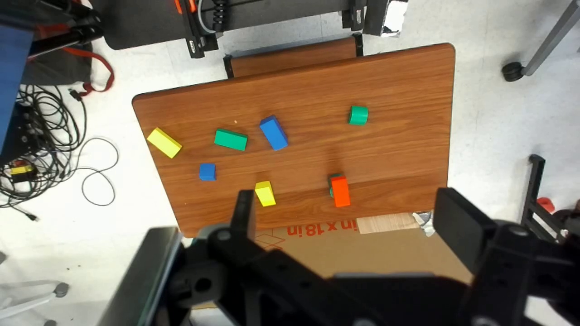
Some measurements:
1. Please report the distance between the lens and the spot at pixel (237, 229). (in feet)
approximately 0.4ft
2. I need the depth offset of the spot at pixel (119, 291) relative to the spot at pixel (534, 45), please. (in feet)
approximately -3.8ft
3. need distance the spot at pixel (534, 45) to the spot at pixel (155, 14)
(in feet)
approximately 4.4ft
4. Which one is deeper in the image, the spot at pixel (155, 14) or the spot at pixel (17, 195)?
the spot at pixel (17, 195)
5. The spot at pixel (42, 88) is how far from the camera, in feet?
approximately 4.6ft
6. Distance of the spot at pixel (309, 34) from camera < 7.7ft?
yes
